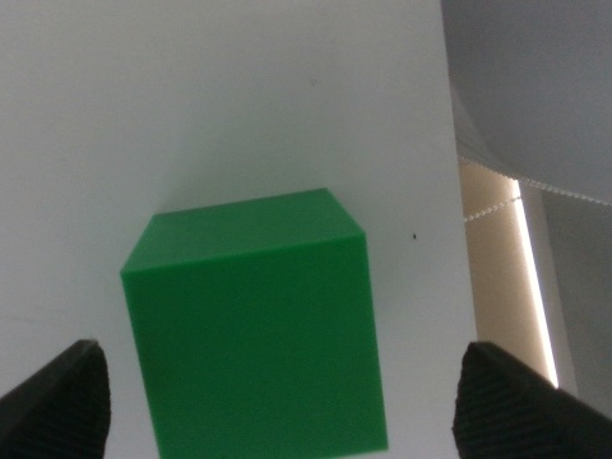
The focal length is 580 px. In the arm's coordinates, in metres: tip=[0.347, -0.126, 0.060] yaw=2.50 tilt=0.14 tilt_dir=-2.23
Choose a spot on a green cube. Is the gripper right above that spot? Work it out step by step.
Green cube: pixel (253, 324)
Spot straight below the gripper: (285, 376)
Offset right in the image ≈ -0.007 m
Offset up in the image ≈ 0.012 m
Image right, in the arm's axes = (cos(yaw), sin(yaw)) = (cos(2.50), sin(2.50)) = (-0.801, 0.598)
Image up, in the arm's axes = (-sin(yaw), cos(yaw)) = (-0.598, -0.801)
Move = offset right * image right + offset up * image up = -0.007 * (-0.801, 0.598) + 0.012 * (-0.598, -0.801) = (-0.002, -0.014) m
Target = tip + move = (0.347, -0.126) + (-0.002, -0.014) = (0.345, -0.140) m
Length of the move = sqrt((-0.002)^2 + (-0.014)^2) = 0.014 m
Lined up (within 0.02 m)? 0.014 < 0.02, so yes
